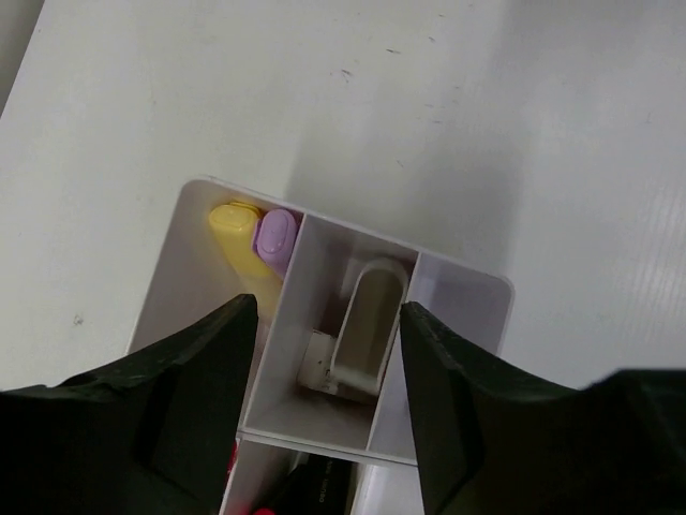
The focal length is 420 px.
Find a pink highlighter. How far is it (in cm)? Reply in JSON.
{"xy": [277, 230], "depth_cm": 17.6}
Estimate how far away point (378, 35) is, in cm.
31.0
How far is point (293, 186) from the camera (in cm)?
30.4
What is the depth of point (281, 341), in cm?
19.0
